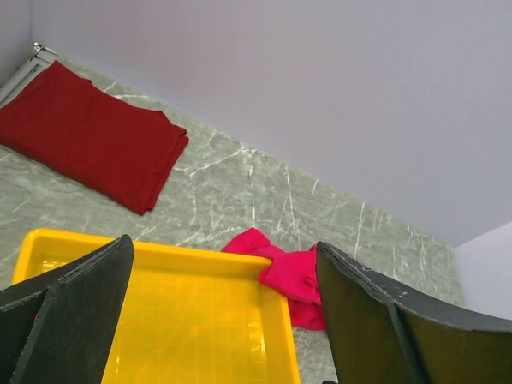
- gripper tip distance to the pink cloth at (290, 274): 43.4 cm.
- the shallow yellow plastic tray at (202, 343) offset from the jaw tips along pointing direction: 7.9 cm.
- left/right shift for the shallow yellow plastic tray at (202, 343): 4.6 cm left.
